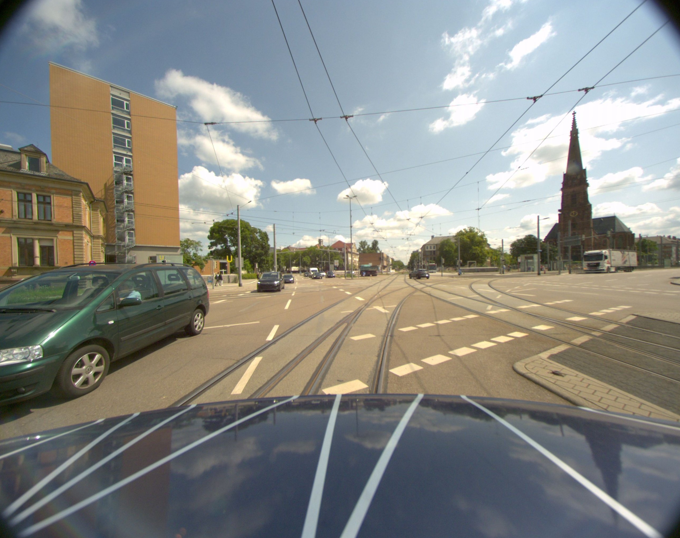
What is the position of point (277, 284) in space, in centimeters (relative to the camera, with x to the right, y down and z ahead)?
(-484, 124, 1857)

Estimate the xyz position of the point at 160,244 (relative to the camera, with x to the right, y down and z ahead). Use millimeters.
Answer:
(-37595, -5129, 50765)

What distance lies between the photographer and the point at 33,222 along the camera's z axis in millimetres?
22079

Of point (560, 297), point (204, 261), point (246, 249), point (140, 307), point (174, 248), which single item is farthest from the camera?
point (246, 249)

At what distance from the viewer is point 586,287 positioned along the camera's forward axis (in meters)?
18.8

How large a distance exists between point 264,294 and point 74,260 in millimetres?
21426

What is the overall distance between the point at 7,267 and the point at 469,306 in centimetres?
3649

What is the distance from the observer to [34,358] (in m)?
2.67

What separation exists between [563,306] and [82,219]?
38.4m

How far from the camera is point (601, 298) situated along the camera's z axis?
12.3m

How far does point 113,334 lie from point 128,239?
58.7 meters

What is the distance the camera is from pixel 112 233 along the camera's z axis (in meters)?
45.9

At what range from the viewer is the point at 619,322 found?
7.10 metres

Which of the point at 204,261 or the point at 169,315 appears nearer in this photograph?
the point at 169,315

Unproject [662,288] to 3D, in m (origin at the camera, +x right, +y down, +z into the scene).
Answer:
(22.98, 1.40, 17.24)

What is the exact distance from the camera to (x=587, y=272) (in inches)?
1553

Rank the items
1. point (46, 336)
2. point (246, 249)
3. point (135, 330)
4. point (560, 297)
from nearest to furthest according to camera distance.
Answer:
point (46, 336), point (135, 330), point (560, 297), point (246, 249)

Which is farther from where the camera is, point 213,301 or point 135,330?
point 213,301

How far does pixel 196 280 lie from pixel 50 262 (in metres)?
29.2

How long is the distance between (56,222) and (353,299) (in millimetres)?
29857

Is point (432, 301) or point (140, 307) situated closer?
point (140, 307)

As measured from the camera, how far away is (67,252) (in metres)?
23.5

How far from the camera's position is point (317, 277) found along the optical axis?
167ft
